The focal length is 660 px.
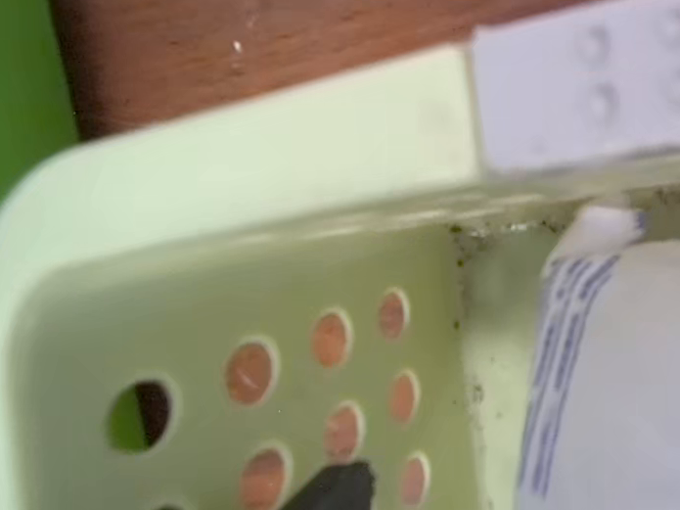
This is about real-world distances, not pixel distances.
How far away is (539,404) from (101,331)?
0.180 ft

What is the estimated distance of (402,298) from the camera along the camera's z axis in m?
0.14

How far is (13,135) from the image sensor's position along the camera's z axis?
0.666ft

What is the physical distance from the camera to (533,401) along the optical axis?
0.10m

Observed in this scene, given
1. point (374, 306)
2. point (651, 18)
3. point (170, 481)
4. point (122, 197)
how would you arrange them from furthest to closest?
1. point (374, 306)
2. point (170, 481)
3. point (122, 197)
4. point (651, 18)

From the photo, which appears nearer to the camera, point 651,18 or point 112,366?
point 651,18

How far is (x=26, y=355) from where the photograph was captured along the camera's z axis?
8.8cm

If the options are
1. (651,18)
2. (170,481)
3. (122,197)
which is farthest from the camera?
(170,481)

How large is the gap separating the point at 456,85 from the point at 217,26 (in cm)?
14.7

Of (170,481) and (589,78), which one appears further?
(170,481)

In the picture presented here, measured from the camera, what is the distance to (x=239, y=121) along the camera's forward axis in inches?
2.72

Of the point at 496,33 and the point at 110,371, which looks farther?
the point at 110,371

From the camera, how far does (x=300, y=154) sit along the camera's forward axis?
0.213ft

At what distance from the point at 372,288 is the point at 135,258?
5.4 cm

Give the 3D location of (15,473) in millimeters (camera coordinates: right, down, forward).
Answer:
(-29, 19, 88)

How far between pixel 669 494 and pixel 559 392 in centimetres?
1.9

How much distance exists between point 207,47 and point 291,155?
0.14 m

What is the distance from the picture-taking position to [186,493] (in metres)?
0.10

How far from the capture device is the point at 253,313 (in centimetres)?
11.0

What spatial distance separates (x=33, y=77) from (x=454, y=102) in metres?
0.18

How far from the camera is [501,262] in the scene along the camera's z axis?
0.14m

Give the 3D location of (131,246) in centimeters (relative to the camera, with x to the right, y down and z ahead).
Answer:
(-1.9, -0.2, 7.9)

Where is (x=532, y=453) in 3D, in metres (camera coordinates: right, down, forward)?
(0.027, 0.027, 0.097)
